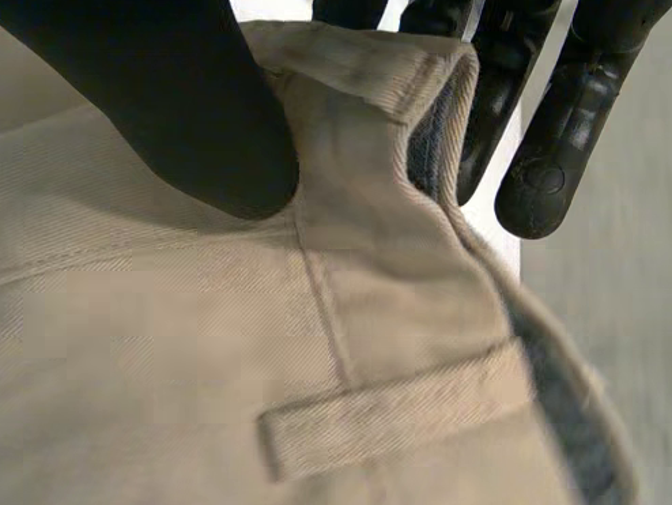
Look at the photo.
Prompt: The spot at [37, 110] or the spot at [524, 267], which one's closer?
Response: the spot at [37, 110]

Prompt: Give me the depth of the spot at [612, 154].
Response: around 74.4 centimetres

Prompt: distance from camera to the spot at [592, 289]?
Response: around 69.6 centimetres

Prompt: need distance the spot at [37, 110] to the spot at [524, 267]
Response: around 67.1 centimetres

Prompt: Depth estimate for the spot at [508, 244], please.
Response: around 72.5 centimetres

Prompt: depth of the spot at [599, 368]
Response: around 65.7 centimetres

Prompt: Estimate the camera's range to the spot at [480, 207].
Response: around 63.7 centimetres

